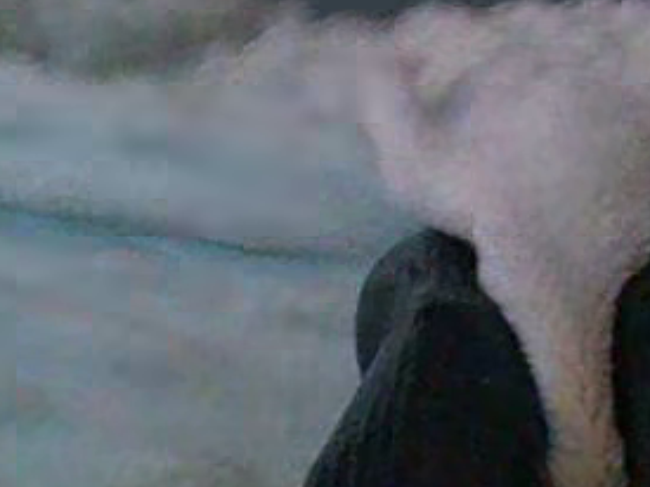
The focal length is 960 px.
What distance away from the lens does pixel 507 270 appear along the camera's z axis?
0.237 ft

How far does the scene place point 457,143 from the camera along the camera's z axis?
92 millimetres

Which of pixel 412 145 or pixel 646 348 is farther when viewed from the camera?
pixel 412 145

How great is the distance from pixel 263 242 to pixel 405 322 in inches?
1.85

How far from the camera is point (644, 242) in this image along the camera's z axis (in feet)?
0.244

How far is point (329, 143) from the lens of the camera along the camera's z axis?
4.50 inches

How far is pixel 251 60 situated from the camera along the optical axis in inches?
5.38

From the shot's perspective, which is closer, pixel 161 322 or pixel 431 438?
pixel 431 438

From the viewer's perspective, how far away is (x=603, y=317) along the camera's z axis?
0.069 m

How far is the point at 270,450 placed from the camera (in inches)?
3.75

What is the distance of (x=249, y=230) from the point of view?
11.5cm

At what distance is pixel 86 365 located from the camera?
10.7 centimetres

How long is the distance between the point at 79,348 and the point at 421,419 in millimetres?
57

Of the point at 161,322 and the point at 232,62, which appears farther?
the point at 232,62

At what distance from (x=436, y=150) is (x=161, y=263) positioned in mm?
40

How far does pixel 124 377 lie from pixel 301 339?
0.019m

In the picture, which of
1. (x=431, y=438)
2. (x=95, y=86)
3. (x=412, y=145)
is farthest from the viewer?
(x=95, y=86)

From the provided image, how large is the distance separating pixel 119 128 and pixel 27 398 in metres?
0.039

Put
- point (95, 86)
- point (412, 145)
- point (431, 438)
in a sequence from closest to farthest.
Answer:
point (431, 438) < point (412, 145) < point (95, 86)

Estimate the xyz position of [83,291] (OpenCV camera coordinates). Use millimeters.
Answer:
(-28, 5, 117)

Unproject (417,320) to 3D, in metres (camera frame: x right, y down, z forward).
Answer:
(0.007, 0.005, 0.069)

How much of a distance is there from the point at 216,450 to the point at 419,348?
1.40 inches

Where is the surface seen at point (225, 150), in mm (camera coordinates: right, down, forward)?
(-12, -12, 119)
